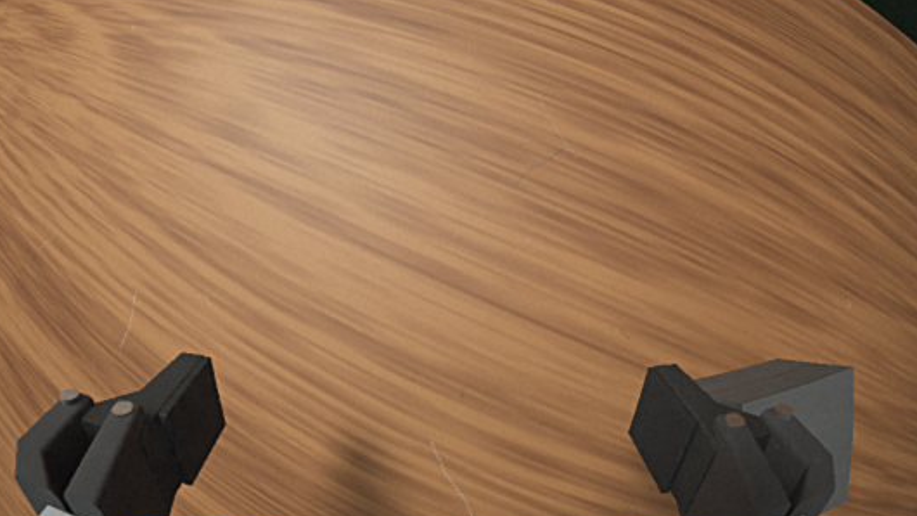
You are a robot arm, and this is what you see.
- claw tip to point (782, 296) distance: 139 millimeters
